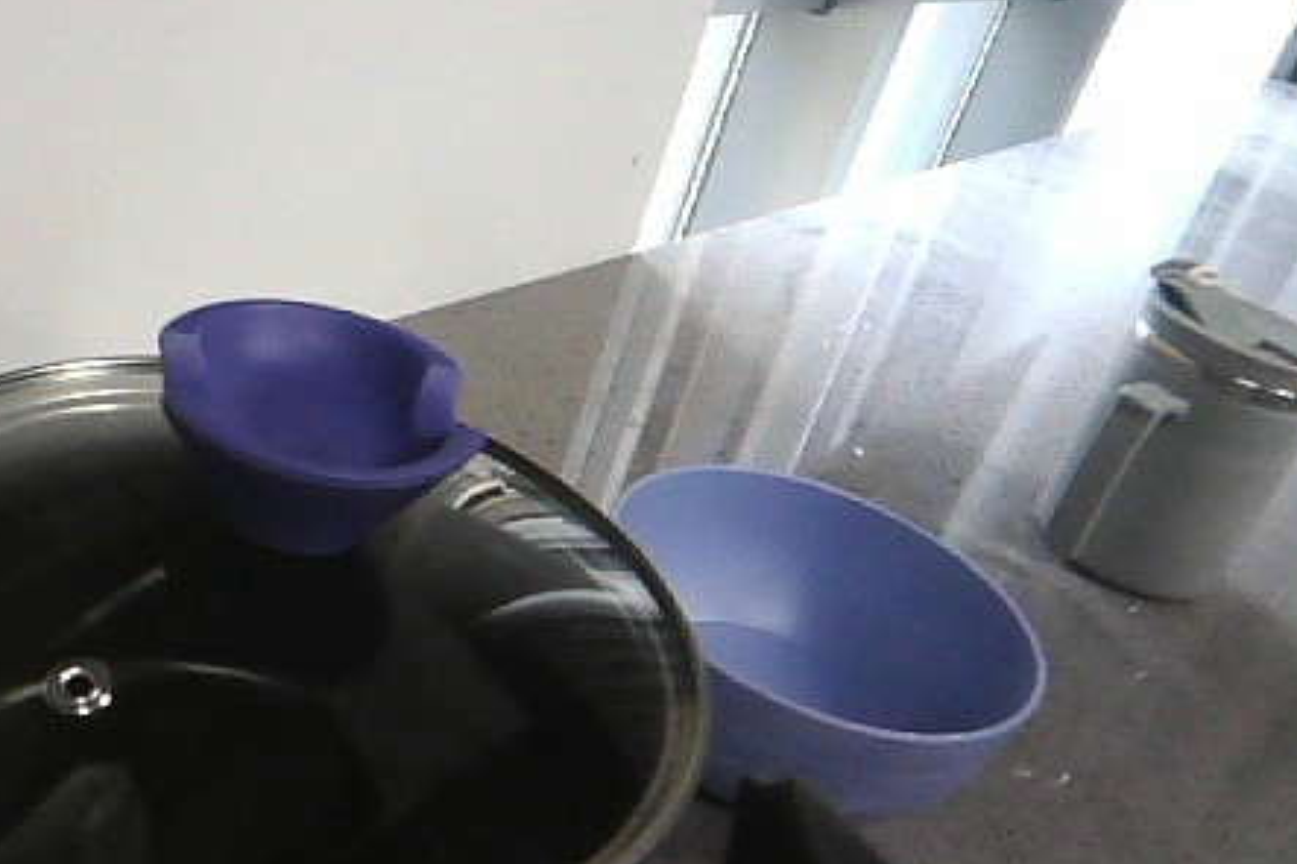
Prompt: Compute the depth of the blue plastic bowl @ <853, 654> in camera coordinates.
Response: 0.541 metres.

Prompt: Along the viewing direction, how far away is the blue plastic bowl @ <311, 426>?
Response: It's roughly 0.260 metres from the lens.

